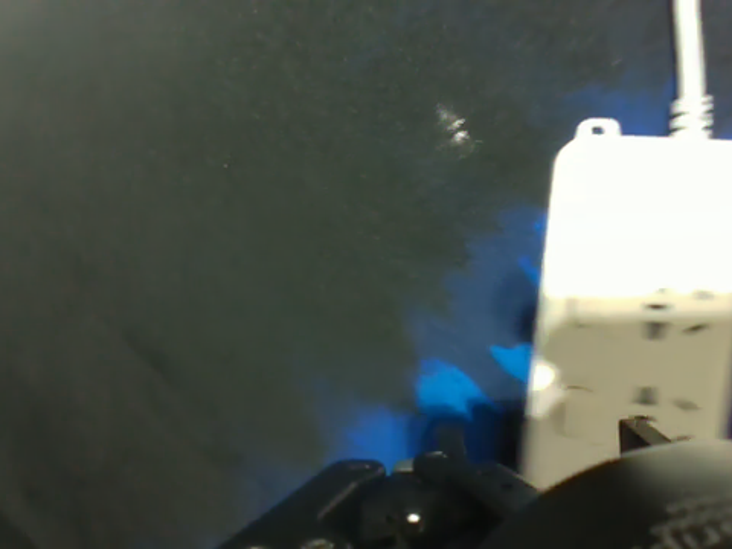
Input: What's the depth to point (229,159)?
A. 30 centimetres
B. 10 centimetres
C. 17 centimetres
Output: A
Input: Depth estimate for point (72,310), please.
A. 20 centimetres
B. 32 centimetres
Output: B
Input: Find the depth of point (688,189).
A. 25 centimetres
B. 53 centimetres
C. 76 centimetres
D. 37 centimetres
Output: A
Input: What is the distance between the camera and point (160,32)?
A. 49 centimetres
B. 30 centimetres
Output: B
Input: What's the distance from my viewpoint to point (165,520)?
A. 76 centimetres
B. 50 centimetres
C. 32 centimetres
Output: C
